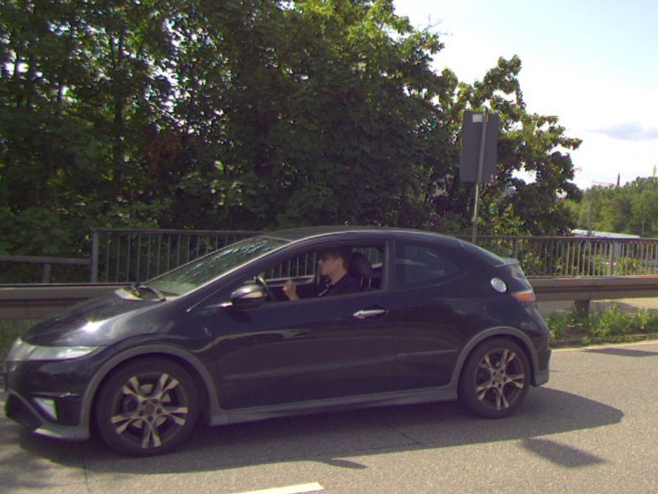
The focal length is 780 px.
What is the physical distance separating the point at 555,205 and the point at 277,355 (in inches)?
513

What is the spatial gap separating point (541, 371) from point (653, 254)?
1026cm

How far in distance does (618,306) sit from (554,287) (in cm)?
670

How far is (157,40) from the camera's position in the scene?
48.9 ft

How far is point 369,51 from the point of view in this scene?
11795mm

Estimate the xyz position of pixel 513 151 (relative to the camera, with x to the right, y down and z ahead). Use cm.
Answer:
(429, -213, 1770)

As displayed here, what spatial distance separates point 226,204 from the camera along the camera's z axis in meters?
13.9

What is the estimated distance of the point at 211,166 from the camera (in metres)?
13.2

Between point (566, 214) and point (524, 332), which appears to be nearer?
point (524, 332)

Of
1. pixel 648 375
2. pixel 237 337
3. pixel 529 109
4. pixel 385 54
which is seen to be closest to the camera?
pixel 237 337

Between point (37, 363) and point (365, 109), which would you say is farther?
point (365, 109)

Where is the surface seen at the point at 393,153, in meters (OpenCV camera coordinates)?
(1.12, -1.51, 13.05)

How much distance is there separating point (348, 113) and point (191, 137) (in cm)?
525

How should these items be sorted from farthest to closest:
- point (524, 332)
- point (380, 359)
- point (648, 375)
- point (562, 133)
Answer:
point (562, 133) > point (648, 375) > point (524, 332) > point (380, 359)

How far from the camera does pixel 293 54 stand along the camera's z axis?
14637 millimetres

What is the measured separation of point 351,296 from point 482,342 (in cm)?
106

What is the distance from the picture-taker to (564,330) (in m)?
6.30

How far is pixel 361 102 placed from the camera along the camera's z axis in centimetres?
1338

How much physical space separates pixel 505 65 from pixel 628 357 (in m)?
11.0

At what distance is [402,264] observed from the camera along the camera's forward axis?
633 cm

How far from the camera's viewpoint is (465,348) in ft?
19.5

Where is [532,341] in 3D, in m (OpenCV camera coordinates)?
(1.63, 0.72, 6.11)

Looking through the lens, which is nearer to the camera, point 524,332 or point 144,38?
point 524,332
